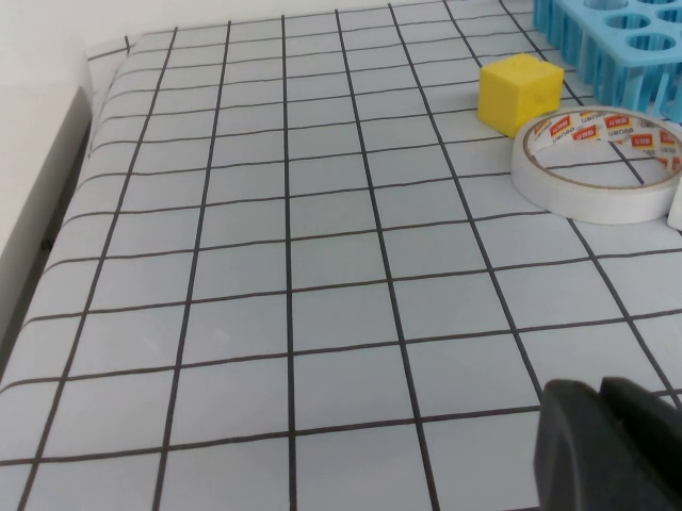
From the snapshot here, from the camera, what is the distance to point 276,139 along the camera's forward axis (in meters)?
0.434

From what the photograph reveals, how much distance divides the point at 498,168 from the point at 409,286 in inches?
4.57

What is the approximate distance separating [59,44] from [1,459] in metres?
0.486

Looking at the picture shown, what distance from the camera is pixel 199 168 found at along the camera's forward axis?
411 mm

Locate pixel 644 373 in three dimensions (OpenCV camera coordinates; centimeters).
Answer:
(12.0, 4.5, 26.1)

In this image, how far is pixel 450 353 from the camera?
0.276m

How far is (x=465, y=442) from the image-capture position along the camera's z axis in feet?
0.796

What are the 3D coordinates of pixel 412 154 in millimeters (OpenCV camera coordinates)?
(43, -66, 404)

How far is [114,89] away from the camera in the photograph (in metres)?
0.515

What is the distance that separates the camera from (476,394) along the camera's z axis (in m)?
0.259

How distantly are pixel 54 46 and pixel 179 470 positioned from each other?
1.708 ft

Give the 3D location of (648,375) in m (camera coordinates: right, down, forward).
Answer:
(0.121, 0.046, 0.260)

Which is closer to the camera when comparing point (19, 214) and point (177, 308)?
point (177, 308)

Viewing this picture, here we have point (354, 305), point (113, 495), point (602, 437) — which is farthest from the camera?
point (354, 305)

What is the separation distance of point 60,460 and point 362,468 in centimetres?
11.6

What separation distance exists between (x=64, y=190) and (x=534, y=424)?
0.439m

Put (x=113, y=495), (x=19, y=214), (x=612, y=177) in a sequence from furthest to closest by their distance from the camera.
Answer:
(x=19, y=214), (x=612, y=177), (x=113, y=495)

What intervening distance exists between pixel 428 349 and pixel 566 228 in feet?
0.362

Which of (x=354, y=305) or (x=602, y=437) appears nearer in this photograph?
(x=602, y=437)

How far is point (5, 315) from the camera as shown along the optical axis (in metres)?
0.412

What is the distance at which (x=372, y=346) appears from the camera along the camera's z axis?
0.928ft

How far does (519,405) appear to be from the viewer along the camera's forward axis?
0.254 meters
